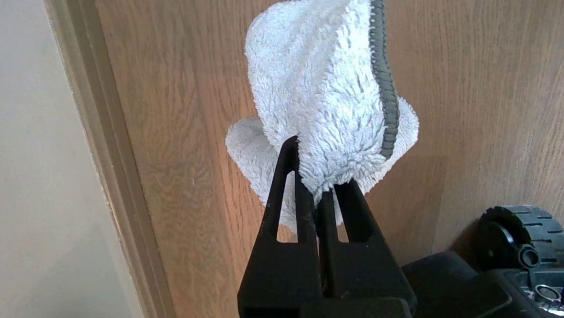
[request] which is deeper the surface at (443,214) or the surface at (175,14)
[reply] the surface at (443,214)
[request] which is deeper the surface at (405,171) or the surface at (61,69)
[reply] the surface at (405,171)
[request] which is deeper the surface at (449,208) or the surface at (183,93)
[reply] the surface at (449,208)
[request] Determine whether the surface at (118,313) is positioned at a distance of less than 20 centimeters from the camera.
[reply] no
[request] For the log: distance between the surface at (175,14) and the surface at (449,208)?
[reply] 51.5 centimeters
